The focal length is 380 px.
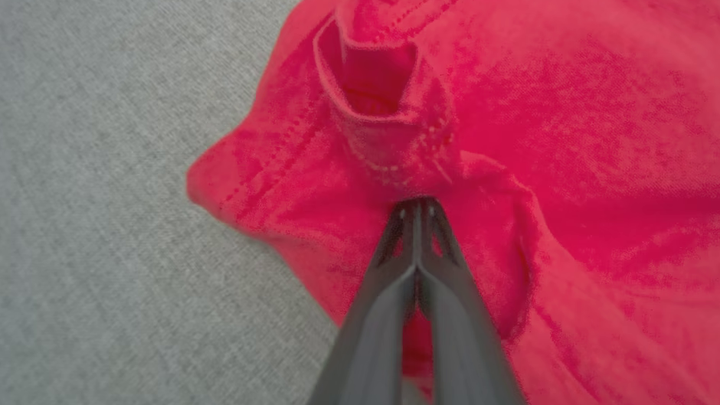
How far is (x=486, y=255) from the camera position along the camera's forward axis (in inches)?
3.90

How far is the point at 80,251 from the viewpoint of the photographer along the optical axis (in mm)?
128

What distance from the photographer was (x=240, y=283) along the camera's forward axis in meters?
0.119

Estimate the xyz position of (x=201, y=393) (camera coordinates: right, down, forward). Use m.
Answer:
(-0.043, 0.052, 0.111)

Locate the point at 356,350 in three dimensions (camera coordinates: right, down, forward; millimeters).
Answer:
(0, 24, 64)

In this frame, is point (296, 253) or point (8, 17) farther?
point (8, 17)

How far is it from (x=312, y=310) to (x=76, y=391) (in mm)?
69

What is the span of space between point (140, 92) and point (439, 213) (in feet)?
0.404

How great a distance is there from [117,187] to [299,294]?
0.238ft

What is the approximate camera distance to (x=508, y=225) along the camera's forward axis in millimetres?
99

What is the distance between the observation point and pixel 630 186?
9.3cm

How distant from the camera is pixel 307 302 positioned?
11.6 centimetres

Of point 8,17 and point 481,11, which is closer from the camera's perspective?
point 481,11

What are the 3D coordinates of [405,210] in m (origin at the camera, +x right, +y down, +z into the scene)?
(0.012, 0.002, 0.096)

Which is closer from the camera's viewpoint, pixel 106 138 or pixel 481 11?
pixel 481 11

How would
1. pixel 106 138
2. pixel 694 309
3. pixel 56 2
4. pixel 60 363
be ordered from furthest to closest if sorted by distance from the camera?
pixel 56 2 > pixel 106 138 > pixel 60 363 > pixel 694 309

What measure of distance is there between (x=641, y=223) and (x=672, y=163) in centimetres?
1.8

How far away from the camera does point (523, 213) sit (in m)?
0.097

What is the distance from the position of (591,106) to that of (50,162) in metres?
0.177

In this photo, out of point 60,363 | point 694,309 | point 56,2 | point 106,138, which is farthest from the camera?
point 56,2

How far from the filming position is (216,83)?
14.6 centimetres

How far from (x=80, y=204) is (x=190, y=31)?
0.077 meters

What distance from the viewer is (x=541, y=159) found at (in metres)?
0.097
